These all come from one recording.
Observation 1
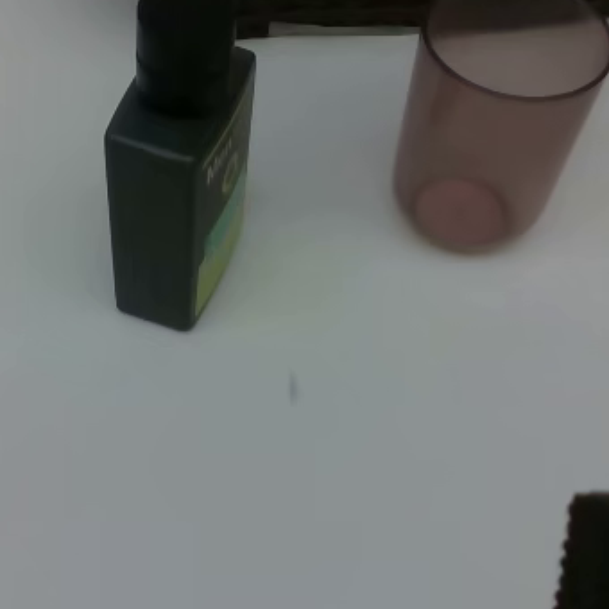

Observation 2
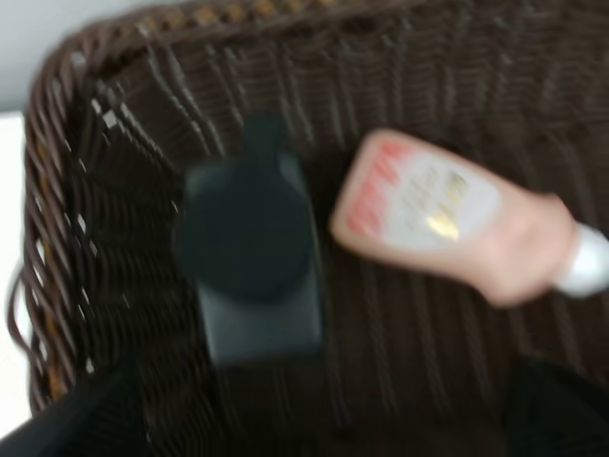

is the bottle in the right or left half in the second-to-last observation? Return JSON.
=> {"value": "left"}
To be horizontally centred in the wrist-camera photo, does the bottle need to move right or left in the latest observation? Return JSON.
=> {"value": "left"}
